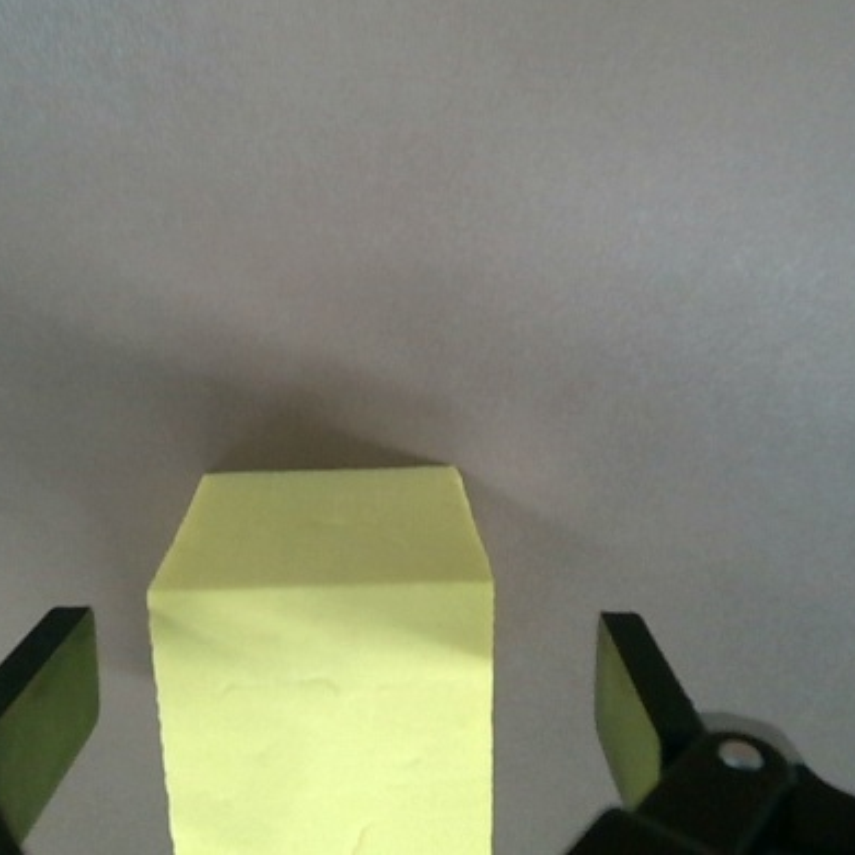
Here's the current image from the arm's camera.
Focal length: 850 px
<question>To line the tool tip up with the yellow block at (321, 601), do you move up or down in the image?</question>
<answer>up</answer>
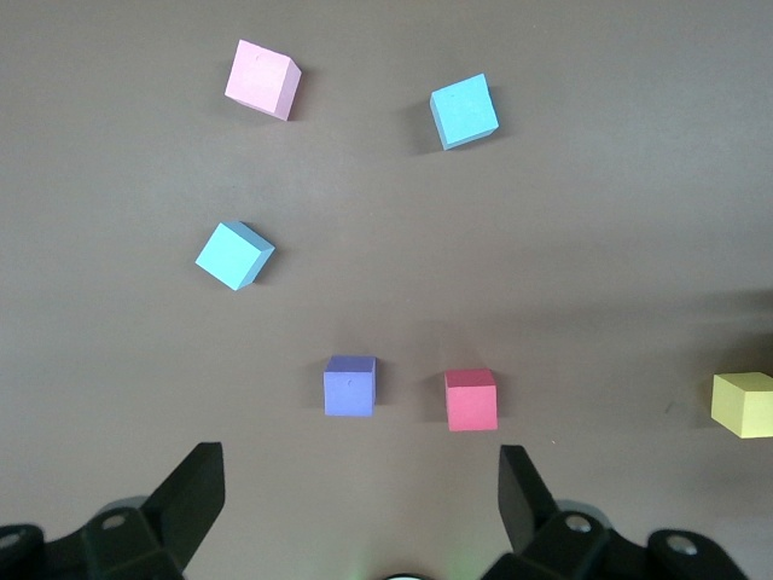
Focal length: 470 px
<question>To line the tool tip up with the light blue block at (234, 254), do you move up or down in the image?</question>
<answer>up</answer>
